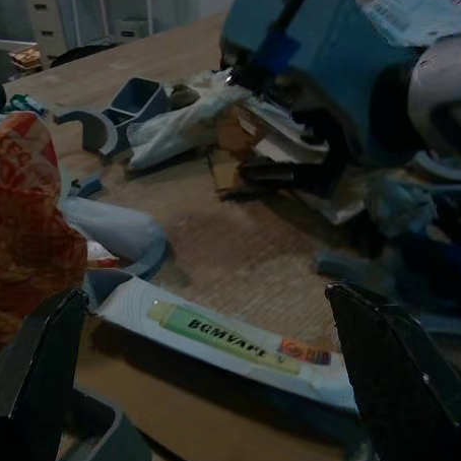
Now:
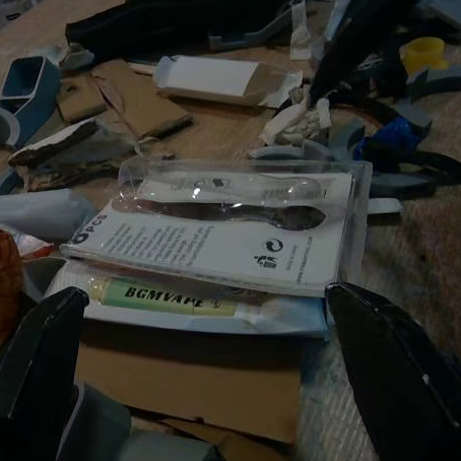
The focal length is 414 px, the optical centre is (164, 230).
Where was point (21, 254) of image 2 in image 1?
[88, 259]
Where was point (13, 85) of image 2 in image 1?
[124, 100]
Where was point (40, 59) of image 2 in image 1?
[156, 85]
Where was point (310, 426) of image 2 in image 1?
out of view
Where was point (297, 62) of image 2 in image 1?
hidden
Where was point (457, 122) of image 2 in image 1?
out of view
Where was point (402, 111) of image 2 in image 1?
out of view
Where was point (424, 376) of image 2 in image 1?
on the gripper
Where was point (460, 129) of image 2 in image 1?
out of view
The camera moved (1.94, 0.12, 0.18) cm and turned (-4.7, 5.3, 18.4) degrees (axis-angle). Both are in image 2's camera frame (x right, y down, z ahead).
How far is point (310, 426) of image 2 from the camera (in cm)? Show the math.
Same point in image 1: out of view, so can't triangulate
Depth by eye ≈ 16.1 cm
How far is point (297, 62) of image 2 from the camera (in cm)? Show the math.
Same point in image 1: hidden, so can't triangulate
Depth by eye ≈ 35.5 cm
